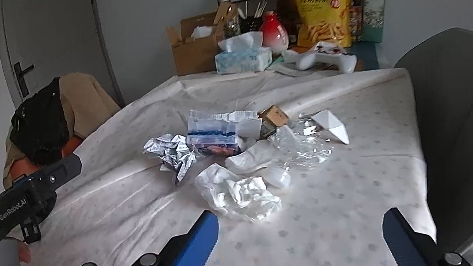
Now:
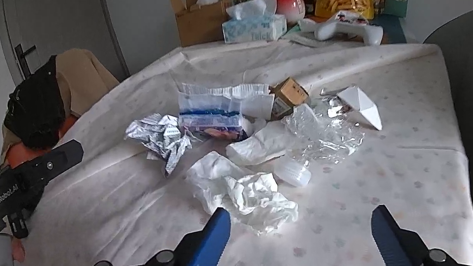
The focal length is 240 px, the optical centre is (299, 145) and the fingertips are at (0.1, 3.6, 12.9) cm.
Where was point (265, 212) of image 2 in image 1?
[257, 205]
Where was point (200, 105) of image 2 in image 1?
[204, 127]
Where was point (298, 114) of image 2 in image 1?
[280, 133]
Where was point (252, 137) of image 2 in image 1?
[246, 152]
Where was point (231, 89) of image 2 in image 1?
[228, 115]
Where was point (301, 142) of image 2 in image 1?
[283, 154]
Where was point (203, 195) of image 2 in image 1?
[210, 193]
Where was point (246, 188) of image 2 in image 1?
[242, 187]
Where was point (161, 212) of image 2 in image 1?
[174, 211]
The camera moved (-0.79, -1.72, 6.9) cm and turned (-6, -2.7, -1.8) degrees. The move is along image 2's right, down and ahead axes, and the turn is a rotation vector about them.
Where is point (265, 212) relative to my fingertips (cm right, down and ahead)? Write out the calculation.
Match in image 1: (257, 205)
Lens distortion: small
With the camera's turn undone = (257, 205) rotated by (6, 2.7, 1.8) degrees = (268, 177)
Shift in y = 177 - 212 = -35 px
Pixels from centre = 177 - 145 = 32 px
Depth = (focal length · move down - pixels from centre · move ahead) / shift = (240 · (-1.72) - 32 · 6.9) / (-35) = (-412.8 - 220.8) / (-35) = -633.6 / (-35) = 18.1 cm
Right of the camera ≈ -2.7 cm
Down from the camera ≈ 5.2 cm
From the fingertips = (right, down, depth) - fingertips = (-2.7, 5.2, 18.1) - (0.1, 3.6, 12.9) = (-2.8, 1.6, 5.2) cm
Would the fingertips close on that exact spot? no
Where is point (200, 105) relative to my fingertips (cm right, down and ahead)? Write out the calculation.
Match in image 1: (204, 127)
Lens distortion: small
With the camera's turn undone = (204, 127) rotated by (6, 2.7, 1.8) degrees = (217, 99)
Shift in x = 217 - 200 = 17 px
Pixels from centre = 217 - 299 = -82 px
Depth = (focal length · move right - pixels from centre · move ahead) / shift = (240 · (-0.79) - (-82) · 6.9) / 17 = (-189.6 - (-565.8)) / 17 = 376.2 / 17 = 22.1 cm
Right of the camera ≈ -9.9 cm
Down from the camera ≈ -4.0 cm
From the fingertips = (right, down, depth) - fingertips = (-9.9, -4.0, 22.1) - (0.1, 3.6, 12.9) = (-10.0, -7.6, 9.2) cm
Would the fingertips close on that exact spot? no
